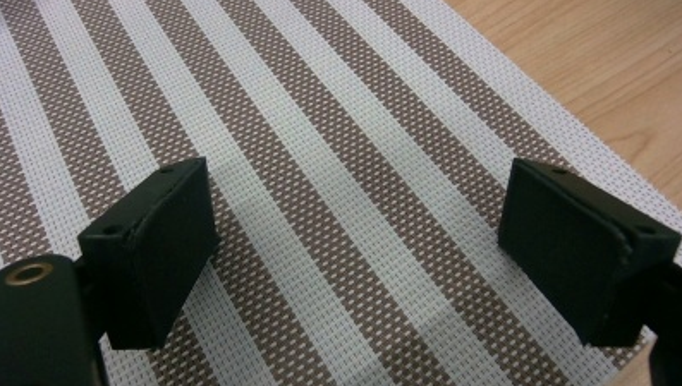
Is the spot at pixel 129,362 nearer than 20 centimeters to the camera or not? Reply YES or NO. YES
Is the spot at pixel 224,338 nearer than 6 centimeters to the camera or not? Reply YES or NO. NO
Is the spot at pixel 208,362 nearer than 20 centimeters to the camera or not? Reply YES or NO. YES
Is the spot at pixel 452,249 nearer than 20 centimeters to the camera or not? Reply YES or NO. YES
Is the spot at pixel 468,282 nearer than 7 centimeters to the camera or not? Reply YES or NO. NO
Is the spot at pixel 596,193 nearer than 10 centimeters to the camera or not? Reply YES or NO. YES
